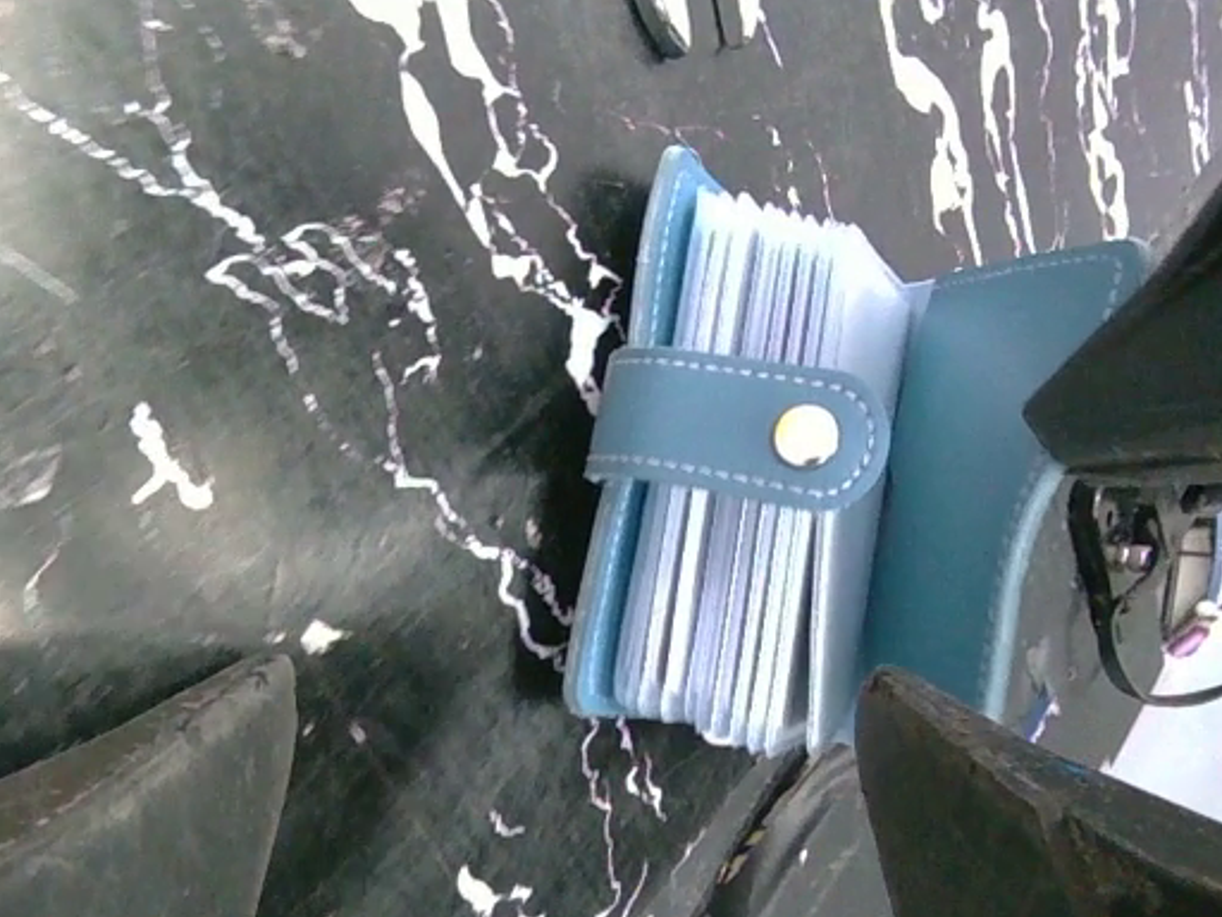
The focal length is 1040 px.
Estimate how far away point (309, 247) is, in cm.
15.1
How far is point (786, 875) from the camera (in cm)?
25.9
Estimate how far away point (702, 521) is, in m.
0.176
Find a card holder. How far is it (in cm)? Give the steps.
Pixel: (912, 497)
Endpoints: (785, 747), (885, 273)
Size in the image = √((885 - 785)² + (747 - 273)²) = 484 px
Actual size ≈ 9.0 cm
Depth = focal length × actual size / size in the image = 1040 × 9.0 / 484 = 19.3 cm
